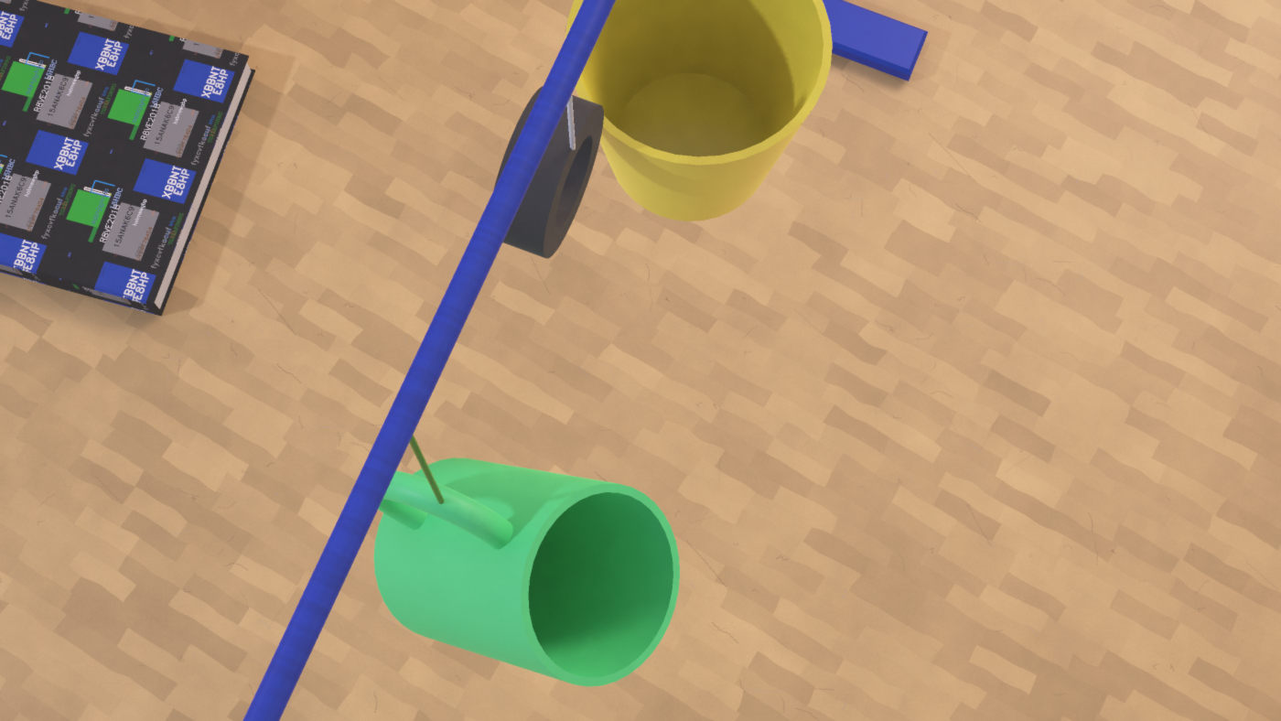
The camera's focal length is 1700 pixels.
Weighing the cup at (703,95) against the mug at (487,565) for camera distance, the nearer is the mug.
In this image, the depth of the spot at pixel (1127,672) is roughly 88.3 cm.
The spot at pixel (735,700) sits 87.7 cm from the camera.
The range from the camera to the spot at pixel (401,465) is 91.2 cm.
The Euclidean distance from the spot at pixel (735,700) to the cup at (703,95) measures 35.2 cm.
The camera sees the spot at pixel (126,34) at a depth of 96.5 cm.
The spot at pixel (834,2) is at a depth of 98.2 cm.
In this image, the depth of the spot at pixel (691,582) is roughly 89.5 cm.
